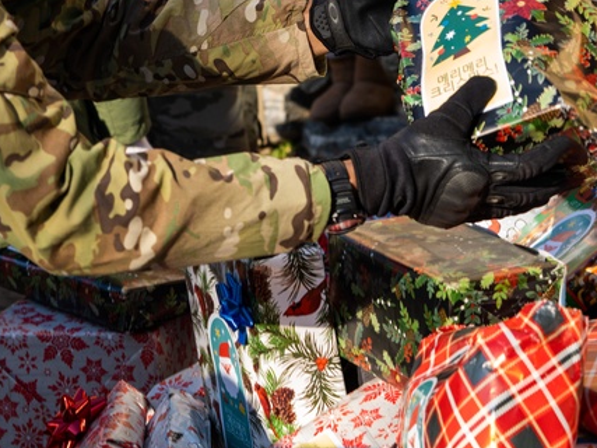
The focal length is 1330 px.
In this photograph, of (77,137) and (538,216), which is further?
(538,216)

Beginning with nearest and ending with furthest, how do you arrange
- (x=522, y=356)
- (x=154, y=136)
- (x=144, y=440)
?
1. (x=522, y=356)
2. (x=144, y=440)
3. (x=154, y=136)

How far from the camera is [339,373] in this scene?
230 centimetres

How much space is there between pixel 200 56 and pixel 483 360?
933mm

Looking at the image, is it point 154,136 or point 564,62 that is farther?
point 154,136

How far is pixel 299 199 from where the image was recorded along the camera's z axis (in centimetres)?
181

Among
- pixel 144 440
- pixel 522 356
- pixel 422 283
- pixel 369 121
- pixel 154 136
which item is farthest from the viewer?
pixel 369 121

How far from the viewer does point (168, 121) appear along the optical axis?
465 centimetres

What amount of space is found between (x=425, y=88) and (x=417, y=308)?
333 millimetres

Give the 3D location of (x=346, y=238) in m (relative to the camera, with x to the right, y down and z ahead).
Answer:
(0.08, 0.02, 2.19)

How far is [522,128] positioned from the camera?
1841 millimetres

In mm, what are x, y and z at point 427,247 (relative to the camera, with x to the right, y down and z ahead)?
(210, 38, 2162)

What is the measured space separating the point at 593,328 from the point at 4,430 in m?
1.44

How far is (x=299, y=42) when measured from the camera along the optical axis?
7.61 ft

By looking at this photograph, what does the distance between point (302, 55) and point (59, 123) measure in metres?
0.67

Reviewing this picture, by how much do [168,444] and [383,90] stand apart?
3.92 metres

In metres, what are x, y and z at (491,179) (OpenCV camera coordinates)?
(0.26, -0.06, 1.79)

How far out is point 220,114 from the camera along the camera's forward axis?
15.2ft

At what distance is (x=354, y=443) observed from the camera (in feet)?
6.74

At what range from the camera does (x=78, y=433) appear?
102 inches

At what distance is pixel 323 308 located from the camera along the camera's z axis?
2.28 metres

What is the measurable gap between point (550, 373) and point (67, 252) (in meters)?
0.65
